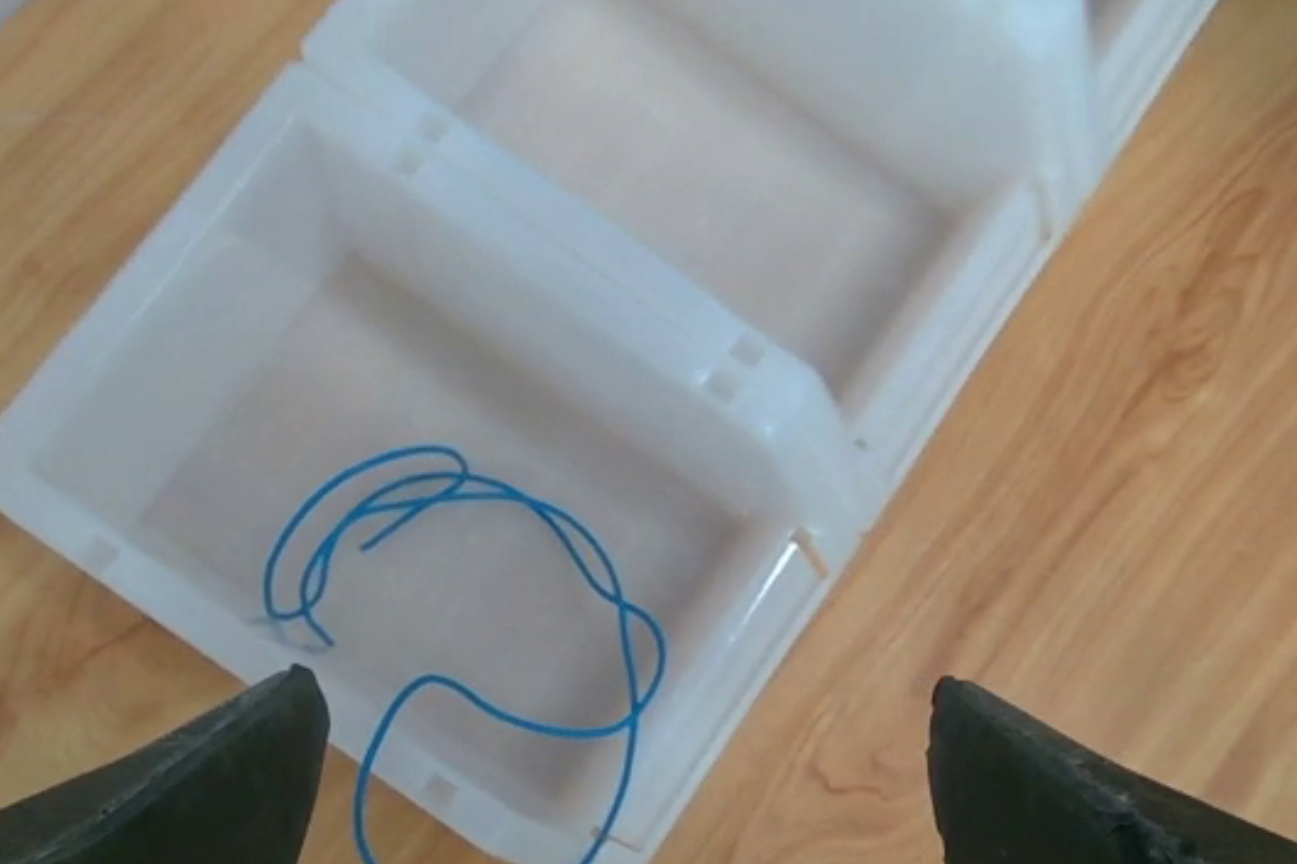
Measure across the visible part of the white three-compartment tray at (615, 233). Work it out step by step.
Real span ≈ 18.4 cm
Edges: (306, 46), (917, 453)
Span in pixels = √((917 − 306)² + (453 − 46)²) = 734 px
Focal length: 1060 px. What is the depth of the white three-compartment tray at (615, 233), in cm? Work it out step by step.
Distance = focal length × real span ÷ span in pixels = 1060 × 18.4 ÷ 734 = 26.6 cm
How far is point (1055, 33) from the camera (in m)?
0.263
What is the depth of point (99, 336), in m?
0.229
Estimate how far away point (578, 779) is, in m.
0.278
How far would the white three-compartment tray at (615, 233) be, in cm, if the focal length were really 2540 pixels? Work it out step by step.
Distance = focal length × real span ÷ span in pixels = 2540 × 18.4 ÷ 734 = 63.7 cm
